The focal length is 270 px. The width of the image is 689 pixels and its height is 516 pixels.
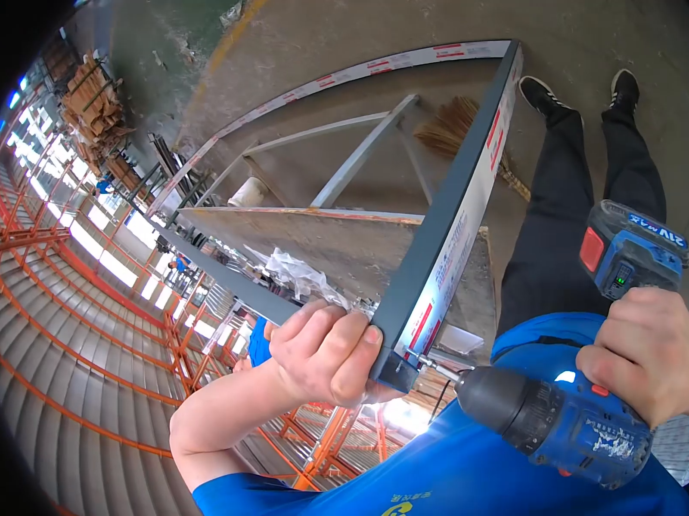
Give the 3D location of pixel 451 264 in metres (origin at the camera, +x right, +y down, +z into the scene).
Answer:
(0.095, 0.006, 0.224)

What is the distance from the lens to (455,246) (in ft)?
0.737

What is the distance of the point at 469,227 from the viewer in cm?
24.7

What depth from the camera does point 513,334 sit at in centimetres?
37.5

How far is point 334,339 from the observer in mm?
162

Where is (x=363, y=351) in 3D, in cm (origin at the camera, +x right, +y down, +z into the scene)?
(1.2, 6.1, 16.4)

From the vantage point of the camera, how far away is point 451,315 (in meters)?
0.765

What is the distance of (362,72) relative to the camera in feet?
3.210

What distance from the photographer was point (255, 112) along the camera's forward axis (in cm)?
165.6

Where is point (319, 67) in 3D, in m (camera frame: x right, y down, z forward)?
(-0.165, -0.978, 1.098)

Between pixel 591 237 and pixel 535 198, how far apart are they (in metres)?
0.469

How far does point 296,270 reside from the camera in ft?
3.861

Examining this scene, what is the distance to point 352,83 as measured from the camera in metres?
1.116

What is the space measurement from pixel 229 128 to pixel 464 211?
2500 mm
